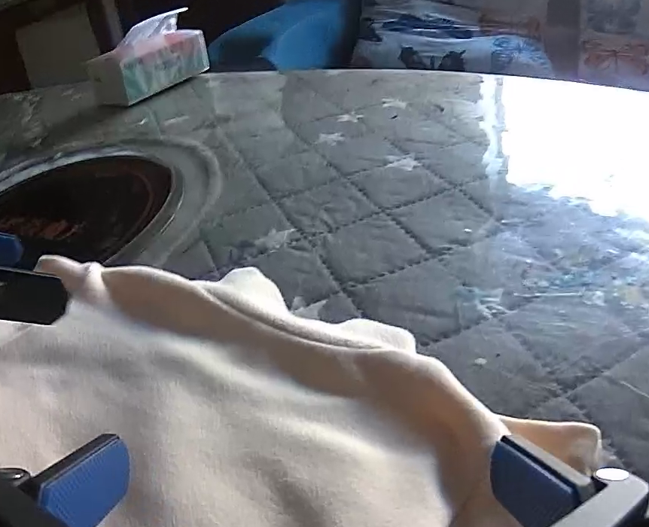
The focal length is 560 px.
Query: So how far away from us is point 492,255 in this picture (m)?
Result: approx. 0.291 metres
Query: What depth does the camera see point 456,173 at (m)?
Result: approx. 0.368 metres
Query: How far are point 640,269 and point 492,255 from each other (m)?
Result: approx. 0.084 metres
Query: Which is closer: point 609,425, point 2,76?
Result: point 609,425
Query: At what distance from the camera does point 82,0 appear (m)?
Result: approx. 2.221 metres
